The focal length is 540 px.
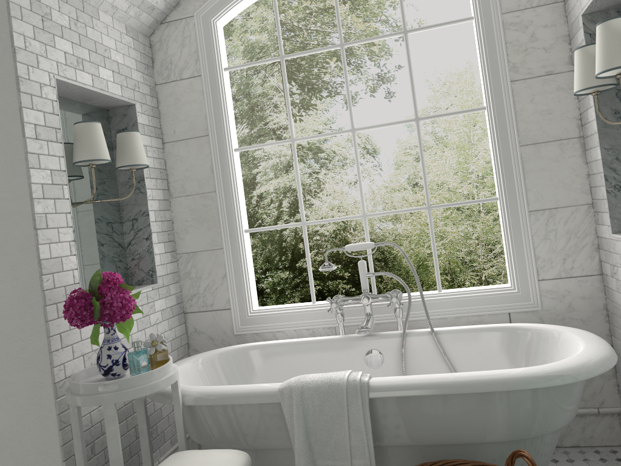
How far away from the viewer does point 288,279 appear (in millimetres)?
8633

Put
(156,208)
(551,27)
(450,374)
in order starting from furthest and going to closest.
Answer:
(156,208) > (551,27) > (450,374)

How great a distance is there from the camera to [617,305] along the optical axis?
2.71 m

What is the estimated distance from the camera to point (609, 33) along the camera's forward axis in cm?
209

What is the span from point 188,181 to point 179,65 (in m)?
0.75

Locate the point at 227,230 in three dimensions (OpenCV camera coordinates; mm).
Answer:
(-524, 126, 3405)

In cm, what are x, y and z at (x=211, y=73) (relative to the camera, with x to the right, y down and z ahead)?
(-63, -87, 342)

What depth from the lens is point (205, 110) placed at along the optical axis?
343 cm

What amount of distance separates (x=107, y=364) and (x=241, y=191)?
1.50 metres

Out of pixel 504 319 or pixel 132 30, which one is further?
pixel 132 30

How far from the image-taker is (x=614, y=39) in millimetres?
2078

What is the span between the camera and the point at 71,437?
2362mm

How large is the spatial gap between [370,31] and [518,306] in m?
6.21

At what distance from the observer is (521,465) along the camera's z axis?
2.14 m

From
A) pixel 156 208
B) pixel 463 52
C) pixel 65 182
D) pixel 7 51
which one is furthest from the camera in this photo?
pixel 463 52

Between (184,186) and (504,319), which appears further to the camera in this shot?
(184,186)

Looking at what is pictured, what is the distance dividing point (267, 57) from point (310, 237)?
2972mm

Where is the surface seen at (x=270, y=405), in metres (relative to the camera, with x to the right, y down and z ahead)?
(-0.17, 0.81, 2.25)

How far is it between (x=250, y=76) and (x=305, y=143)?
1.45 metres

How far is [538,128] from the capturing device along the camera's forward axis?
9.73ft

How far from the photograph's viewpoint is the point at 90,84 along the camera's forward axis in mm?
2833

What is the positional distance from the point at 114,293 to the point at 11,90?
101 cm

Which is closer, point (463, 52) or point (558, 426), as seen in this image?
point (558, 426)
